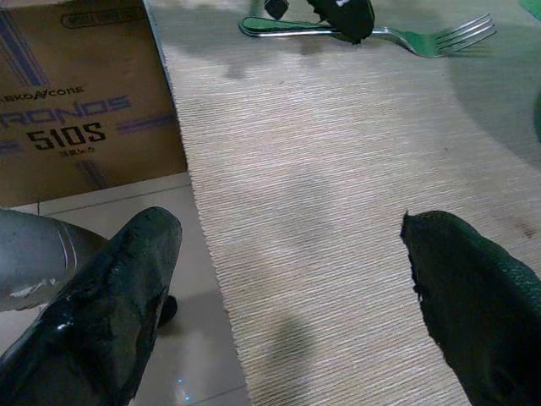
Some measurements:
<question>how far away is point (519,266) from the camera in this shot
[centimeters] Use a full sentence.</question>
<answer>From the viewpoint of this photo, point (519,266) is 6.7 centimeters away.</answer>
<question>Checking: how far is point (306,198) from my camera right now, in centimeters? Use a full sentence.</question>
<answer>Point (306,198) lies at roughly 18.6 centimeters from the camera.</answer>
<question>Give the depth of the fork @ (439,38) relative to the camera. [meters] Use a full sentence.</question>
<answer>Measured from the camera, the fork @ (439,38) is 0.272 meters away.</answer>
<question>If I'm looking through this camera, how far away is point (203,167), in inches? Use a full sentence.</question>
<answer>Measured from the camera, point (203,167) is 7.5 inches away.</answer>
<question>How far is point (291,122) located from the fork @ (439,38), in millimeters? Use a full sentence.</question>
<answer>In the real scene, point (291,122) and the fork @ (439,38) are separated by 158 millimeters, point to point.</answer>
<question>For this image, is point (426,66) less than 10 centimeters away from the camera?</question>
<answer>No.</answer>
